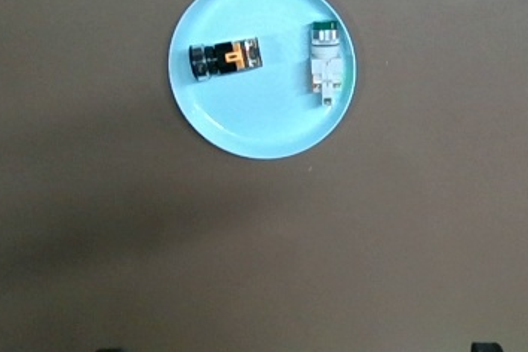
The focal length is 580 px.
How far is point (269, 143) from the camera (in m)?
0.610
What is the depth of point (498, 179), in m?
0.640
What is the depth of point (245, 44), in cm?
55.2
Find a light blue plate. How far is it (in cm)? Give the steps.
Location: (264, 114)
Edges: (196, 0), (329, 133)
Span in pixels = √((329 − 196)² + (133 − 0)²) = 188 px
Physical span ≈ 18.6 cm
Distance = focal length × physical span ÷ span in pixels = 580 × 18.6 ÷ 188 = 57.4 cm
